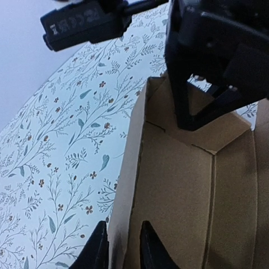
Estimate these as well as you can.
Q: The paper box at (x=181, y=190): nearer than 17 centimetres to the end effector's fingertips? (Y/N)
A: Y
